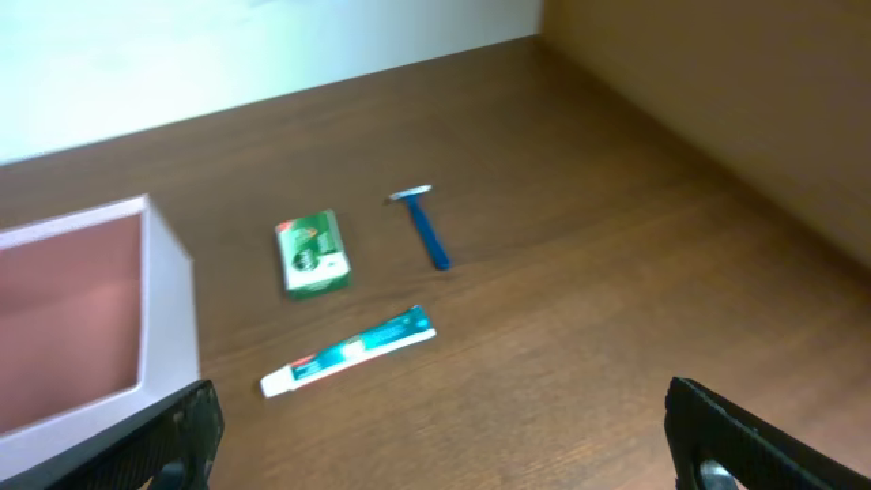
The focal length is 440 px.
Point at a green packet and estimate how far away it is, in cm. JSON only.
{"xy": [316, 263], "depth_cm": 41.7}
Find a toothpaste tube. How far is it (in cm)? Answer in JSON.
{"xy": [406, 331], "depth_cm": 38.6}
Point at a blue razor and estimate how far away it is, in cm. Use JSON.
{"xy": [410, 196], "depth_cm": 50.5}
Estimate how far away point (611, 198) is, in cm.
50.7
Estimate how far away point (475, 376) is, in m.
0.369
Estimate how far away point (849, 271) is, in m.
0.432
